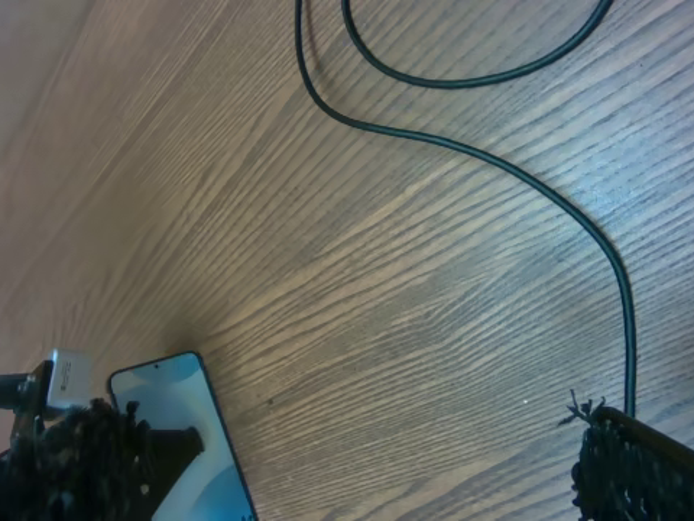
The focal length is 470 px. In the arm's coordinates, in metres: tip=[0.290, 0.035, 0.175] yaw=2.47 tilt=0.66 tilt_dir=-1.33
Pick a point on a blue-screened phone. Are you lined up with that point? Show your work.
Blue-screened phone: at (185, 413)
Where the gripper would land if lowered straight down: (541, 311)
Error right in the picture: about -0.264 m
Error up in the picture: about -0.102 m
Picture right, in the arm's axes = (cos(yaw), sin(yaw)) = (cos(2.47), sin(2.47)) = (-0.783, 0.622)
Picture up, in the arm's axes = (-sin(yaw), cos(yaw)) = (-0.622, -0.783)
Move = error right * picture right + error up * picture up = -0.264 * (-0.783, 0.622) + (-0.102) * (-0.622, -0.783) = (0.270, -0.084) m
New position = tip + move = (0.290, 0.035) + (0.270, -0.084) = (0.560, -0.049) m
Distance to move = sqrt(0.270^2 + (-0.084)^2) = 0.283 m
Lined up (within 0.02 m)? 0.283 >= 0.02, so no
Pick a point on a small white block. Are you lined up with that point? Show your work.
Small white block: at (71, 378)
Where the gripper would land if lowered straight down: (541, 311)
Error right in the picture: about -0.285 m
Error up in the picture: about -0.058 m
Picture right, in the arm's axes = (cos(yaw), sin(yaw)) = (cos(2.47), sin(2.47)) = (-0.783, 0.622)
Picture up, in the arm's axes = (-sin(yaw), cos(yaw)) = (-0.622, -0.783)
Move = error right * picture right + error up * picture up = -0.285 * (-0.783, 0.622) + (-0.058) * (-0.622, -0.783) = (0.259, -0.132) m
New position = tip + move = (0.290, 0.035) + (0.259, -0.132) = (0.549, -0.097) m
Distance to move = sqrt(0.259^2 + (-0.132)^2) = 0.291 m
Lined up (within 0.02 m)? 0.291 >= 0.02, so no
